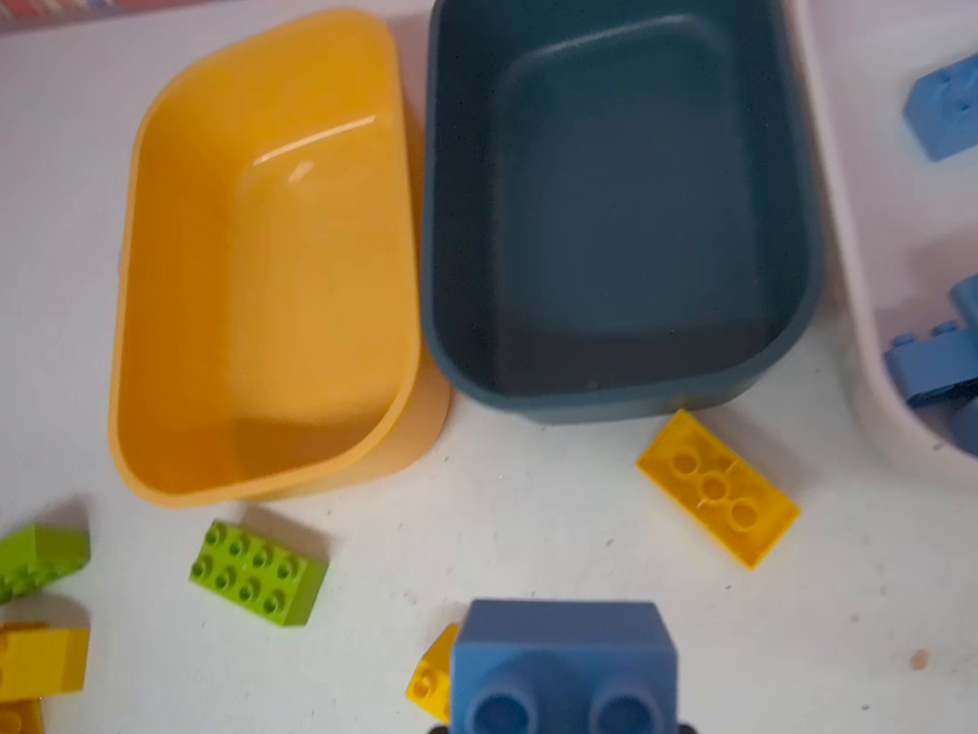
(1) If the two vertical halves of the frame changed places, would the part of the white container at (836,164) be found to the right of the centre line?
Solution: No.
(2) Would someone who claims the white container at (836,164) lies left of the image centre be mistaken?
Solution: Yes.
